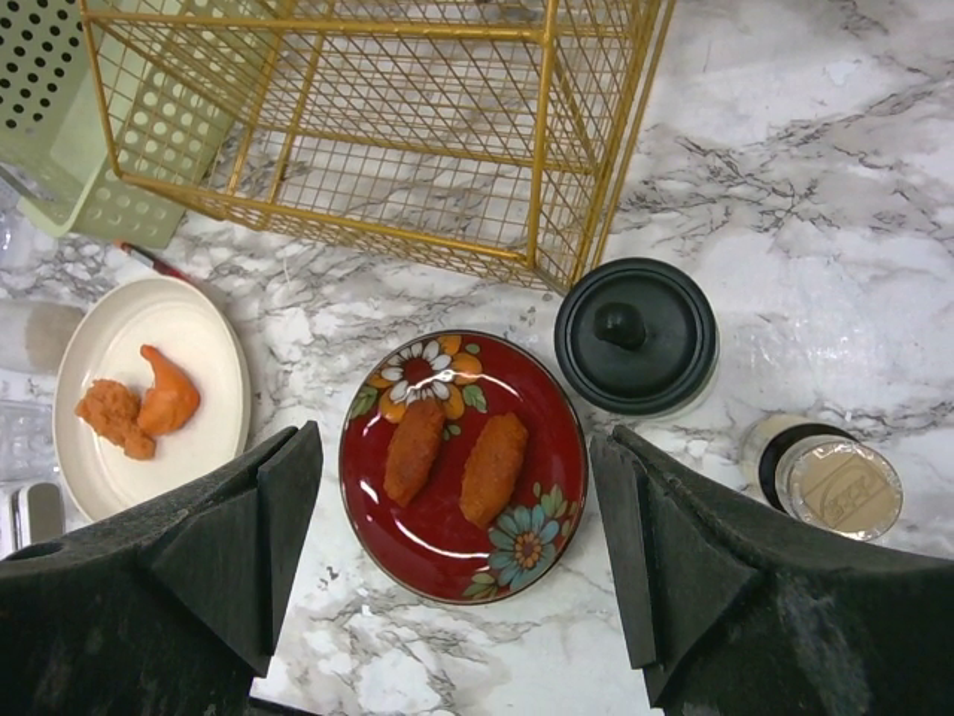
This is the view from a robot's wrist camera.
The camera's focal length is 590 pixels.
If the gripper's shell got scuffed by the black lid, which side, right or left in the camera's view, would the scuff least likely be on?
left
After mirroring the image left-to-right, on which side of the gripper, right or left, would the black lid sit?
left
